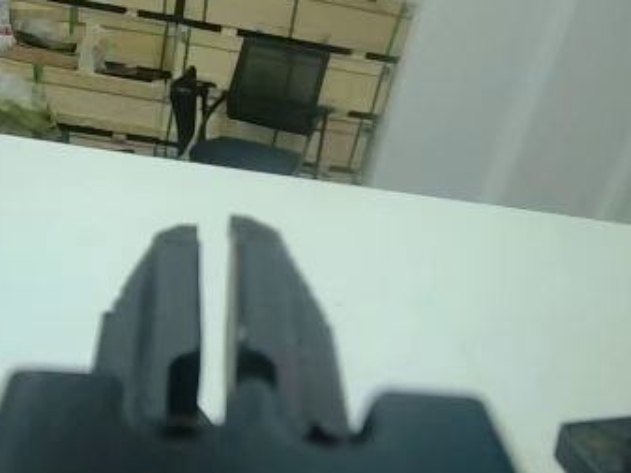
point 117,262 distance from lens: 38cm
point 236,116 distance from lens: 278cm
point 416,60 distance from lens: 288cm
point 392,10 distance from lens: 306cm
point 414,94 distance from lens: 292cm
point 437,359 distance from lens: 35cm
